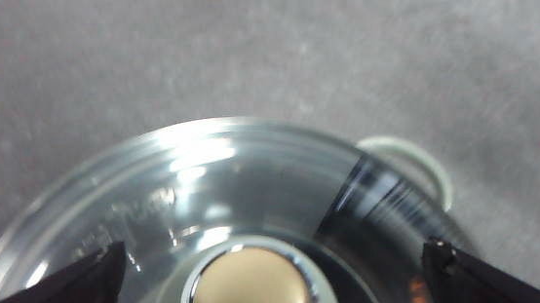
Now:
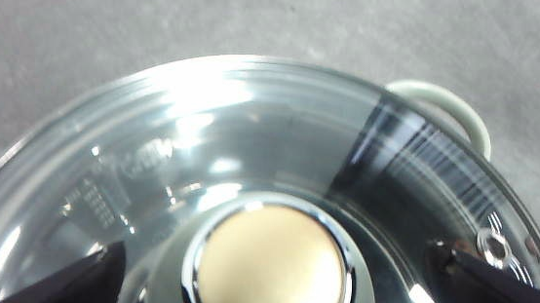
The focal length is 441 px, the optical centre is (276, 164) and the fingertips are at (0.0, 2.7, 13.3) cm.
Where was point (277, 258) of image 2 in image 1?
[256, 290]
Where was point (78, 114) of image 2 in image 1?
[95, 170]
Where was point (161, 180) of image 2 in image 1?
[164, 224]
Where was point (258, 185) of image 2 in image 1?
[248, 229]
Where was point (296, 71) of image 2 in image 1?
[281, 132]
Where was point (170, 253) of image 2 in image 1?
[170, 288]
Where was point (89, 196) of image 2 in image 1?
[101, 239]
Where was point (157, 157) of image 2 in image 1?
[161, 204]
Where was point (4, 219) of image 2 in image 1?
[31, 260]
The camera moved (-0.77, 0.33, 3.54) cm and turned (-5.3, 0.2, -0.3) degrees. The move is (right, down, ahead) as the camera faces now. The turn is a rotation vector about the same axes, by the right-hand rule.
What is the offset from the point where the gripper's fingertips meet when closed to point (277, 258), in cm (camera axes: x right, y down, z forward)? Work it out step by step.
In image 1: (256, 290)
Lens distortion: small
With the camera's turn undone = (256, 290) rotated by (5.3, -0.2, 0.3) degrees = (254, 247)
Shift in x = 254 − 277 = -23 px
Pixels from centre = 254 − 276 = -22 px
Depth = (focal length × move right − pixels from centre × move ahead) ÷ shift = (441 × (-0.77) − (-22) × 3.54) ÷ (-23) = (-339.57 − (-77.88)) ÷ (-23) = -261.69 ÷ (-23) = 11.4 cm
Right of the camera = (x − centre x) × depth ÷ focal length = (277 − 276) × 11.4 ÷ 441 = 0.0 cm
Down from the camera = (y − centre y) × depth ÷ focal length = (258 − 164) × 11.4 ÷ 441 = 2.4 cm
From the fingertips = (right, down, depth) − fingertips = (0.0, 2.4, 11.4) − (0.0, 2.7, 13.3) = (0.0, -0.3, -1.9) cm
Between the fingers? yes
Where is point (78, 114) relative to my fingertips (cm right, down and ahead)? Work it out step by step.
In image 1: (95, 170)
Lens distortion: small
With the camera's turn undone = (95, 170) rotated by (5.3, -0.2, 0.3) degrees = (93, 128)
Shift in x = 93 − 78 = 15 px
Pixels from centre = 93 − 276 = -183 px
Depth = (focal length × move right − pixels from centre × move ahead) ÷ shift = (441 × (-0.77) − (-183) × 3.54) ÷ 15 = (-339.57 − (-647.82)) ÷ 15 = 308.25 ÷ 15 = 20.6 cm
Right of the camera = (x − centre x) × depth ÷ focal length = (78 − 276) × 20.6 ÷ 441 = -9.2 cm
Down from the camera = (y − centre y) × depth ÷ focal length = (114 − 164) × 20.6 ÷ 441 = -2.3 cm
From the fingertips = (right, down, depth) − fingertips = (-9.2, -2.3, 20.6) − (0.0, 2.7, 13.3) = (-9.2, -5.0, 7.3) cm
Between the fingers? no
